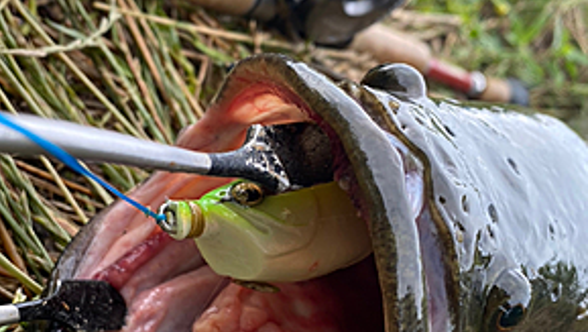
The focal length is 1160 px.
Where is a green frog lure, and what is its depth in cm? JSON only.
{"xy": [271, 231], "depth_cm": 23.0}
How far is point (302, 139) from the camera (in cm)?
23.1
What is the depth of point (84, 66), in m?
0.331
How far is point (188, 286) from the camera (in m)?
0.261
